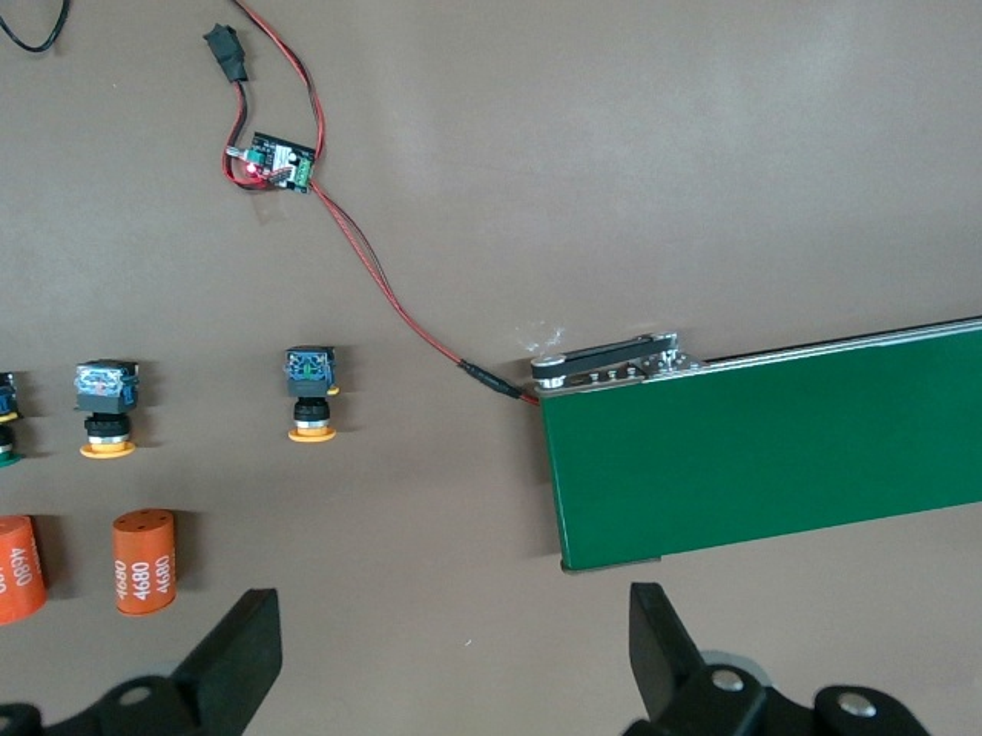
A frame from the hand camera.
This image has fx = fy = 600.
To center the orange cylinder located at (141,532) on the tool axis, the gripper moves 288 mm to the left and 100 mm down.
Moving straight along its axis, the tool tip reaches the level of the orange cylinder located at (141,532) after 324 mm.
